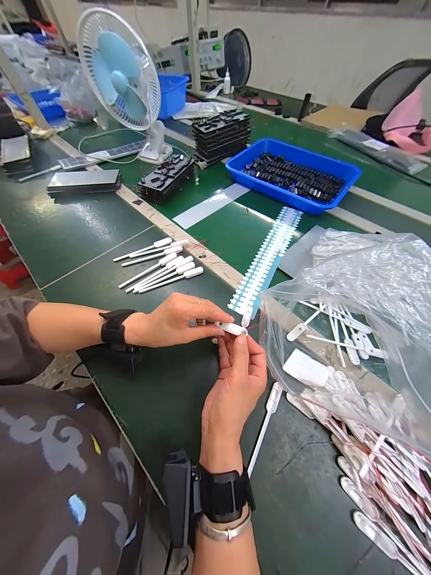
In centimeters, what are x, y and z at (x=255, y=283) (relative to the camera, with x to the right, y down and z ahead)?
(8.9, -0.8, 40.5)

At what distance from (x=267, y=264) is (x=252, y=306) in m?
0.123

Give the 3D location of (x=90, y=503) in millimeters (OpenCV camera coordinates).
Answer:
(-143, 247, 208)

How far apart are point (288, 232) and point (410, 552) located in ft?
1.741

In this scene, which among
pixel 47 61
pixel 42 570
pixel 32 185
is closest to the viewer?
pixel 42 570

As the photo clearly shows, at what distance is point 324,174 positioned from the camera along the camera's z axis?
602 millimetres

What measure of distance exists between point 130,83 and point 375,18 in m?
1.877

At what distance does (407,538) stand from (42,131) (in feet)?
4.717

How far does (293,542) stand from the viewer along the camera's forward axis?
213 mm

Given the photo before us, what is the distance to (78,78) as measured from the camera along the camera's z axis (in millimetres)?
809

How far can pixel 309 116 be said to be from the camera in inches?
35.37

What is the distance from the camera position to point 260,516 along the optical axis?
0.224 metres

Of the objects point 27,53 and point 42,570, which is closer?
point 42,570

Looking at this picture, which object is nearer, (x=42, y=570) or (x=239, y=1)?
(x=42, y=570)

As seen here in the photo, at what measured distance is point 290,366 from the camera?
303 mm

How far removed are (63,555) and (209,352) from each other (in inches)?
9.63

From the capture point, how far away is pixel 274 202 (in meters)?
0.554

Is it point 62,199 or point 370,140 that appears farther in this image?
point 370,140

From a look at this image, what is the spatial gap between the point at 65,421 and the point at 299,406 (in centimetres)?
33.6

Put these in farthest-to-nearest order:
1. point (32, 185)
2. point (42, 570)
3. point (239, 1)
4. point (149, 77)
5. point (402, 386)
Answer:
point (239, 1) → point (32, 185) → point (149, 77) → point (402, 386) → point (42, 570)

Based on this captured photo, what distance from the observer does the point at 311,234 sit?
0.480 metres

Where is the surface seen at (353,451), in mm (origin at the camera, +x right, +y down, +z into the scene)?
(182, 216, 240)

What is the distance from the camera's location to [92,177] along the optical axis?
572 millimetres
